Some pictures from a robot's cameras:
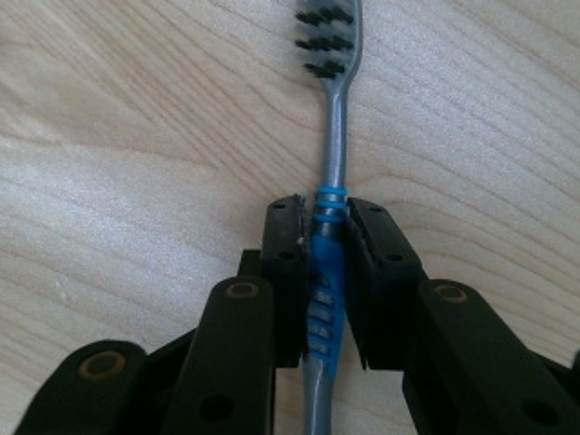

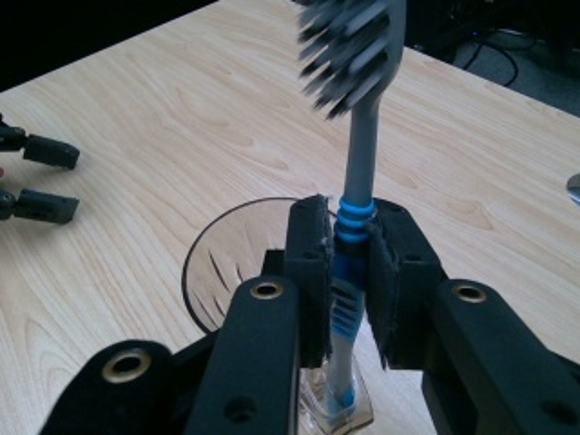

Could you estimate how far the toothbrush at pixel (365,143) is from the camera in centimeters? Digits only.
8.5
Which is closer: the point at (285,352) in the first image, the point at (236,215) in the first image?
point at (285,352) in the first image
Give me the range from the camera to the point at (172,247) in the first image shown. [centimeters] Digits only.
10.9
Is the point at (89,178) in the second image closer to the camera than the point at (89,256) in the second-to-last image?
no
